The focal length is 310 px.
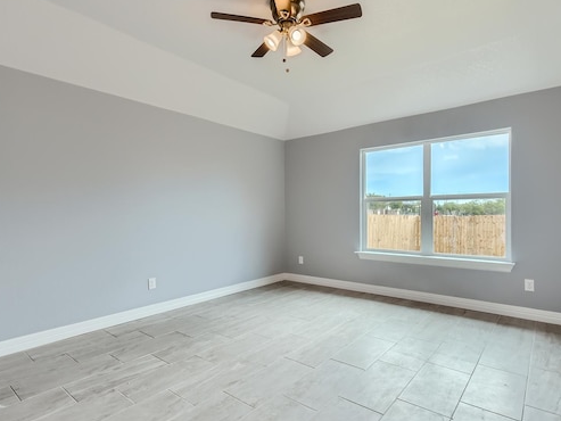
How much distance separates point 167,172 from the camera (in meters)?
3.77

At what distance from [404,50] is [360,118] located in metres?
1.36

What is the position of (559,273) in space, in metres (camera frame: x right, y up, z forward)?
(2.85, -0.65, 2.98)

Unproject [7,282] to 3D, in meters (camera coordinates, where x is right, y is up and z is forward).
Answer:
(-2.30, -0.62, 2.66)

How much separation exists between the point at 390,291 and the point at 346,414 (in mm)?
2665

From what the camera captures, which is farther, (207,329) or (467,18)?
(207,329)

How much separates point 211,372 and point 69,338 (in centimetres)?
162

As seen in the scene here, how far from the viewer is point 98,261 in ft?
10.4

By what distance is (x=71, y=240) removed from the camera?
3010 millimetres

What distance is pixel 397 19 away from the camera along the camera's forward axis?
101 inches

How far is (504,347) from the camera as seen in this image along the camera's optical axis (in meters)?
2.49

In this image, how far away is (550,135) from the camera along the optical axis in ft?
9.99

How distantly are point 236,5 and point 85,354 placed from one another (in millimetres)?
3093

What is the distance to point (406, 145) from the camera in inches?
161

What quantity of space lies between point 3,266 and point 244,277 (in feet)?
8.88

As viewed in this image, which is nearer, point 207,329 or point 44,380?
point 44,380

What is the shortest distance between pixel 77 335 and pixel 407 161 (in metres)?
4.30

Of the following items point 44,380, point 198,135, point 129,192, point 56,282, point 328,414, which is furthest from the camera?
point 198,135

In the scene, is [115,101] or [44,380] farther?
[115,101]

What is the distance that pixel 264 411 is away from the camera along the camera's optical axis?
1.76 m

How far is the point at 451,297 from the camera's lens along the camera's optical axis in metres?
3.62

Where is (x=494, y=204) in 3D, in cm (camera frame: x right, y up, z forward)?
(248, 7, 344)

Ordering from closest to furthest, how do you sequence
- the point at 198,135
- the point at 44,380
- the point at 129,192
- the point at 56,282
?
the point at 44,380, the point at 56,282, the point at 129,192, the point at 198,135
